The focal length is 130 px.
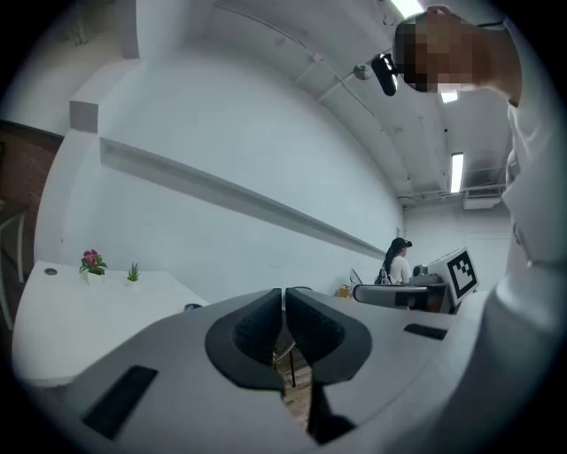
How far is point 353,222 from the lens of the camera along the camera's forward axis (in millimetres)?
1584

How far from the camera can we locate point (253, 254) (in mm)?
1058

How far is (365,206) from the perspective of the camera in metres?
1.799

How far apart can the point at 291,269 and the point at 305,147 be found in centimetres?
119.2

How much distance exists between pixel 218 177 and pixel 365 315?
948mm

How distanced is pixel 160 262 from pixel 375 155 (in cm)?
327.8

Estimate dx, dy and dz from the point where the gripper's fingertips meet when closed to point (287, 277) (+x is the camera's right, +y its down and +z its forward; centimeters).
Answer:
(3.6, 44.4, 111.4)

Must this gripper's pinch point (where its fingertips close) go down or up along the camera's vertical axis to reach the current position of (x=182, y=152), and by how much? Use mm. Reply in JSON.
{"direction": "up", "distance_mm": 508}

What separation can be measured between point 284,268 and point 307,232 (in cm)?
43.1

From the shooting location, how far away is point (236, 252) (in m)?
0.989

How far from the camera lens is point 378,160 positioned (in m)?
2.136

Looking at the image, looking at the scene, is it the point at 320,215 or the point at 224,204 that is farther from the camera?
the point at 320,215

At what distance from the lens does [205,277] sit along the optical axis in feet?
2.815

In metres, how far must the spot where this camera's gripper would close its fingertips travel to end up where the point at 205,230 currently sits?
0.943

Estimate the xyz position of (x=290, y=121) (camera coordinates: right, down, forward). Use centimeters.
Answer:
(7.1, -102.4, 110.9)

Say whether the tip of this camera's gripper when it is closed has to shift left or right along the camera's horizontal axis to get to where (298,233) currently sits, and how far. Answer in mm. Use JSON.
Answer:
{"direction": "right", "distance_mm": 141}

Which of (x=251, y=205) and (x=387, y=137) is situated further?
(x=387, y=137)

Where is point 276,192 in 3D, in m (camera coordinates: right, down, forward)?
(-0.046, -0.254, 1.008)

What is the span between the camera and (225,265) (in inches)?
36.95

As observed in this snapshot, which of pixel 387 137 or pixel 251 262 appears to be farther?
pixel 387 137

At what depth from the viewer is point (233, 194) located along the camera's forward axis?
978 millimetres

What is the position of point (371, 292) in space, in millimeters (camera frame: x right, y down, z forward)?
(126, 94, 158)

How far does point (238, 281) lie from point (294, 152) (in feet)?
3.927

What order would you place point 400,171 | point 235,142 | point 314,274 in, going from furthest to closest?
1. point 400,171
2. point 314,274
3. point 235,142

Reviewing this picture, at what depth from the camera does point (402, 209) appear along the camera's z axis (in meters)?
3.296

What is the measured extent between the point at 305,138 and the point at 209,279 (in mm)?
1520

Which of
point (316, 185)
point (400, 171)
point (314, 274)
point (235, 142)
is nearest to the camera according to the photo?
point (235, 142)
